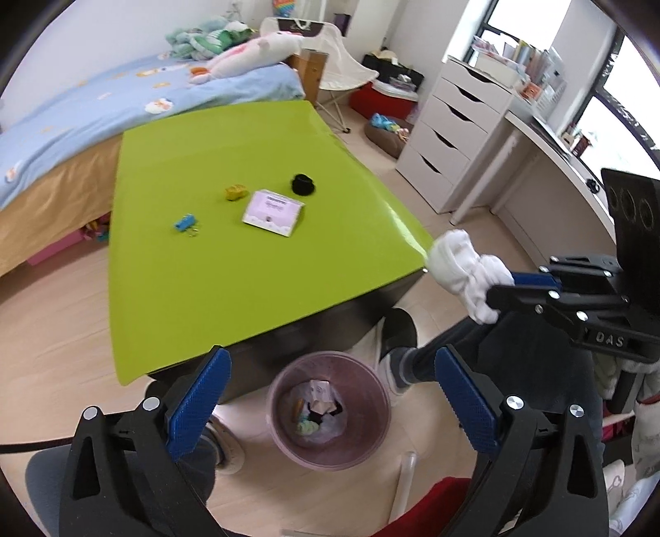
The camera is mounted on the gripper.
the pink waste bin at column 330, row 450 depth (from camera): 17.3 inches
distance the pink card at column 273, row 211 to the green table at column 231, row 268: 3.6 inches
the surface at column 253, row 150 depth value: 15.8 inches
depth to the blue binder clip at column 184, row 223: 10.9 inches
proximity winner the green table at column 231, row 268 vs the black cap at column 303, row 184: The green table
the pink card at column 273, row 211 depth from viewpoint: 12.1 inches
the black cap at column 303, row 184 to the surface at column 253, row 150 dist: 5.8 inches
